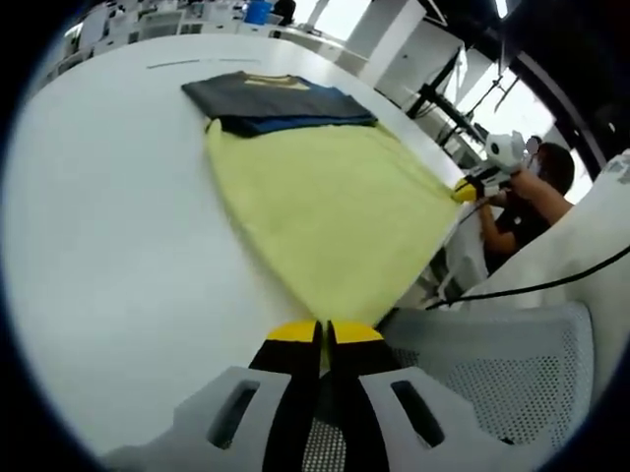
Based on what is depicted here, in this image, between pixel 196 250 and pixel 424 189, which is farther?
pixel 424 189

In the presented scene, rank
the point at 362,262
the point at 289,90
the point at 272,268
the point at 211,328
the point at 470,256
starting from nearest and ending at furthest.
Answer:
the point at 211,328 < the point at 272,268 < the point at 362,262 < the point at 289,90 < the point at 470,256

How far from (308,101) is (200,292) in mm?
318

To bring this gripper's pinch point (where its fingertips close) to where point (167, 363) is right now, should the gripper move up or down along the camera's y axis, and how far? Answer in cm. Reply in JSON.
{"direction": "down", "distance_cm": 2.5}

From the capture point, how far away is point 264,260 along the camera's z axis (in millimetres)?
143

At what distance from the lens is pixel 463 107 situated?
2.954m

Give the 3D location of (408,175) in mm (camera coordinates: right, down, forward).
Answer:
(135, -93, 308)

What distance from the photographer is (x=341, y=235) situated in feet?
0.599

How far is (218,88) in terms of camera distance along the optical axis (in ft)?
0.735

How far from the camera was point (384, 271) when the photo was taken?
18.1 cm

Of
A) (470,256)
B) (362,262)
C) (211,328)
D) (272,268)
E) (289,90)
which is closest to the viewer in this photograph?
(211,328)

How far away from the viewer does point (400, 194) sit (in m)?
0.265

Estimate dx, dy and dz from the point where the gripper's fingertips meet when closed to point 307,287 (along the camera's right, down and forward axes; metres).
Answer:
(-0.009, -0.012, 0.021)

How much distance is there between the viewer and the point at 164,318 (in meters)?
0.091

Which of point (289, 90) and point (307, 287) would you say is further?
point (289, 90)

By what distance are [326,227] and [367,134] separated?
0.234 meters

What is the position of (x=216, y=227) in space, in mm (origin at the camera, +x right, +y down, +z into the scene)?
(-77, -4, 137)

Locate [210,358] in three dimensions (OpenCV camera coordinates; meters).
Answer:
(-0.066, 0.073, 0.093)

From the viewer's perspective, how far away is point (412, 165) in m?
0.341

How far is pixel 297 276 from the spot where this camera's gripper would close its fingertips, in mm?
33

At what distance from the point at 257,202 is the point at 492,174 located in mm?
406

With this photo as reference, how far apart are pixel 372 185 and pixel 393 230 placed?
2.52 inches

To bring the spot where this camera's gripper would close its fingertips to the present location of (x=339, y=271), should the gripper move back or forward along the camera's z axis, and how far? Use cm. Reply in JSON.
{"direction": "forward", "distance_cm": 3.8}

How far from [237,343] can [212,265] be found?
0.052 meters

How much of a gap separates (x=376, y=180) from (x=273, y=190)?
14.0 centimetres

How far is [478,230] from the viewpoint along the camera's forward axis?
748 millimetres

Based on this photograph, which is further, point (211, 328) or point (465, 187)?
point (465, 187)
